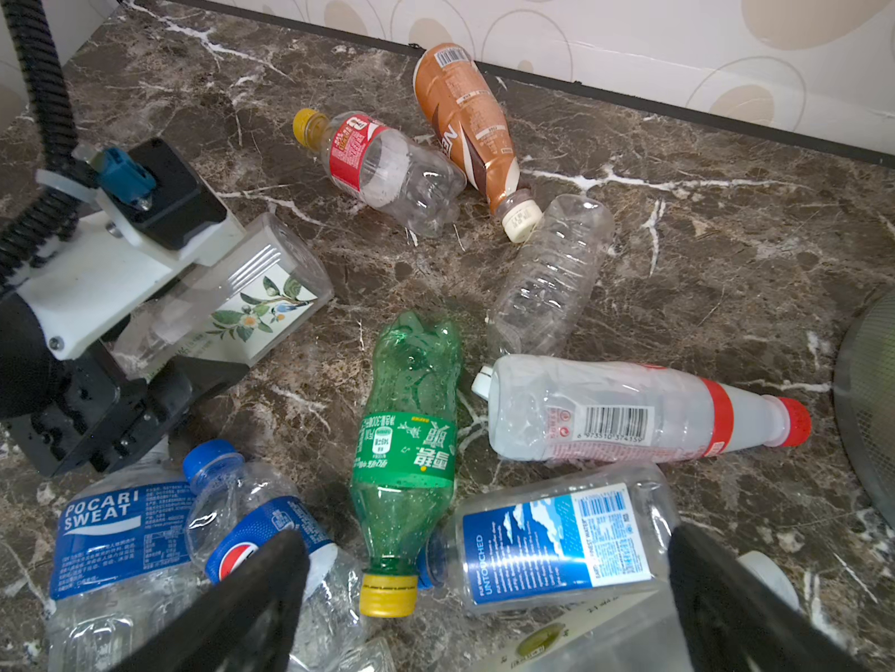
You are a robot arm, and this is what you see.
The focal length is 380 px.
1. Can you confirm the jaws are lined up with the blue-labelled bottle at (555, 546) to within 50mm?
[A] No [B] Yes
[A] No
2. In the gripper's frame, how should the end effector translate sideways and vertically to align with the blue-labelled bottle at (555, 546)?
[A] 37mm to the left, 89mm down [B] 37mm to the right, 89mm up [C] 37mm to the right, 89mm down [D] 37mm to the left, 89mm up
[C] 37mm to the right, 89mm down
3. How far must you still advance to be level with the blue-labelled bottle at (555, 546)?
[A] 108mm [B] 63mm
[B] 63mm
